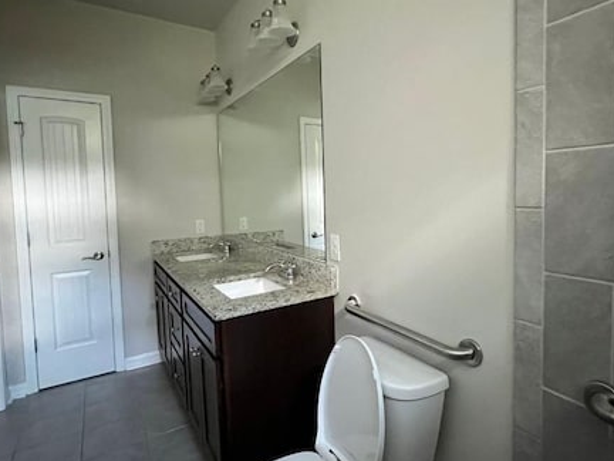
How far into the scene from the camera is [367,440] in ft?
3.96

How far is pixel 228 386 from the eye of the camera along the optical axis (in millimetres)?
1629

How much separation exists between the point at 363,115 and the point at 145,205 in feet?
7.17

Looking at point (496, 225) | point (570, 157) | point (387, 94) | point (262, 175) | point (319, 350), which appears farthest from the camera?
point (262, 175)

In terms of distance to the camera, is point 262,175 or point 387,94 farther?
point 262,175

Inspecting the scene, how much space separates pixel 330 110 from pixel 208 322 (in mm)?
1112

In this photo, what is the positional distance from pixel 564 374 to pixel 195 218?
291cm

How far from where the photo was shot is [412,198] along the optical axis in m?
1.31

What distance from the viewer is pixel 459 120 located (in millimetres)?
1095

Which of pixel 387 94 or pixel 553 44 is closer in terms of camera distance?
pixel 553 44

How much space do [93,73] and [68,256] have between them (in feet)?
4.43

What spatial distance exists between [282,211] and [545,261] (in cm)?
176

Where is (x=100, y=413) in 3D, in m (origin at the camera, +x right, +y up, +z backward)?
(-1.28, -1.15, -2.59)

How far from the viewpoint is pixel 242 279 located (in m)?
2.23

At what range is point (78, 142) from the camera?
2.89 m

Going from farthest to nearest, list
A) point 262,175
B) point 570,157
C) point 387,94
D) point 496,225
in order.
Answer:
point 262,175 > point 387,94 > point 496,225 > point 570,157

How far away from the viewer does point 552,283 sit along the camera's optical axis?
2.83ft

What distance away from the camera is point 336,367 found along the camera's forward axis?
139cm

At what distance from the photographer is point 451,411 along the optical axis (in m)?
1.22

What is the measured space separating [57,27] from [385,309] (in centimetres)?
299

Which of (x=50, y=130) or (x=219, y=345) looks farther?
(x=50, y=130)

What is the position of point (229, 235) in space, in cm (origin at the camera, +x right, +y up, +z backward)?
(-63, -3, -327)

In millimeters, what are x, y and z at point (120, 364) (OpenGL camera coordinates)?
(-1415, -1030, -3129)
